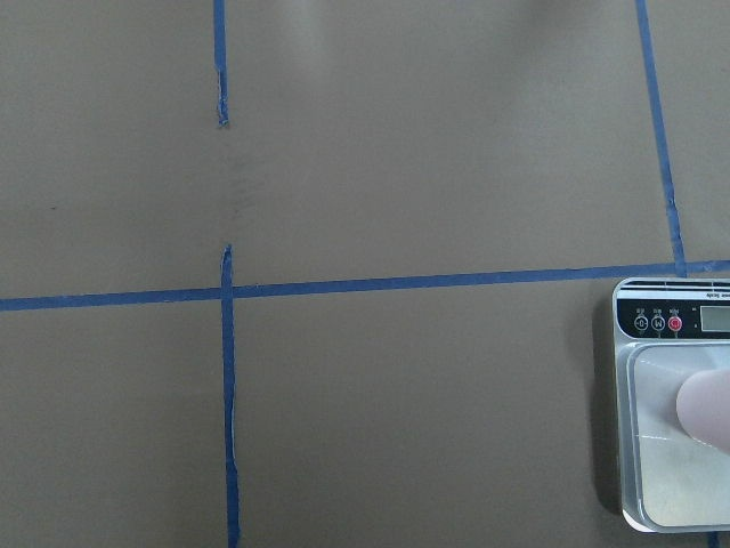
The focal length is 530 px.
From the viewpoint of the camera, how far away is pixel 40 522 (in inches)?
16.46

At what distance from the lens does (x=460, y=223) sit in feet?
1.535

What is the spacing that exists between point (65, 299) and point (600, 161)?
481mm

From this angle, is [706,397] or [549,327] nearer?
[706,397]

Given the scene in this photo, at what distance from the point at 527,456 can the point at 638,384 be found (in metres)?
0.107

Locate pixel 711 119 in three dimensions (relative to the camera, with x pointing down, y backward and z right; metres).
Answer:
(-0.147, -0.492, 0.322)

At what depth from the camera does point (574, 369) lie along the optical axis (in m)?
0.457

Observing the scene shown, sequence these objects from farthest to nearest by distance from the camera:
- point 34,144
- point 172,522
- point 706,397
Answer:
1. point 34,144
2. point 172,522
3. point 706,397

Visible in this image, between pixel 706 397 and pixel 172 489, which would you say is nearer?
pixel 706 397

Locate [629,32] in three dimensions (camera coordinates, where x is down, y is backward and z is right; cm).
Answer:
(-23.1, -49.9, 24.9)

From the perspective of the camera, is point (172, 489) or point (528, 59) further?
point (528, 59)

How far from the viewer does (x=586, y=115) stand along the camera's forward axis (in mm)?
487

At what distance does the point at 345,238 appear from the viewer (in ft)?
1.511

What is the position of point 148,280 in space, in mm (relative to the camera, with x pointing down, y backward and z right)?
(3, -447, -182)

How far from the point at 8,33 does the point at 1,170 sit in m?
0.126

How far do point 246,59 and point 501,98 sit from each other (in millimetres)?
233

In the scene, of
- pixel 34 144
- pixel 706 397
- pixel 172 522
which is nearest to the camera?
pixel 706 397

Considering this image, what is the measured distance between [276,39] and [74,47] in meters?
0.178

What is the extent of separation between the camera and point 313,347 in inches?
17.61

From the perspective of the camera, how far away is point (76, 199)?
0.452m

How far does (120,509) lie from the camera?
0.422m

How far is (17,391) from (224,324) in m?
0.173

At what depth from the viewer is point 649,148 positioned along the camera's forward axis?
48.6cm
